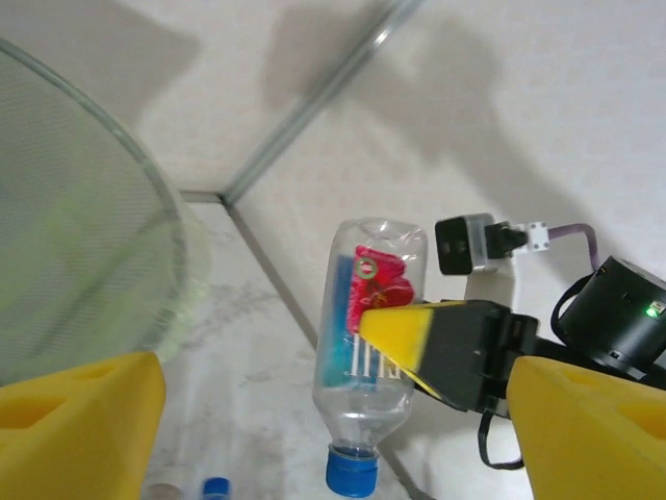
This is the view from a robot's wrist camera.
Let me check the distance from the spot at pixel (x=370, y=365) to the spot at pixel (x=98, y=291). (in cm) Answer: About 21.4 cm
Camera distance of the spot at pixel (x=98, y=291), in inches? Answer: About 12.0 in
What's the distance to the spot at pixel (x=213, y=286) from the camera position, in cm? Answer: About 66.9 cm
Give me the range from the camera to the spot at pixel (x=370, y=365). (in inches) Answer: About 9.1 in
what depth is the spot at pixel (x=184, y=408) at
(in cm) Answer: About 49.9 cm
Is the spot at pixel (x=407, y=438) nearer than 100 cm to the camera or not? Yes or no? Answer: Yes
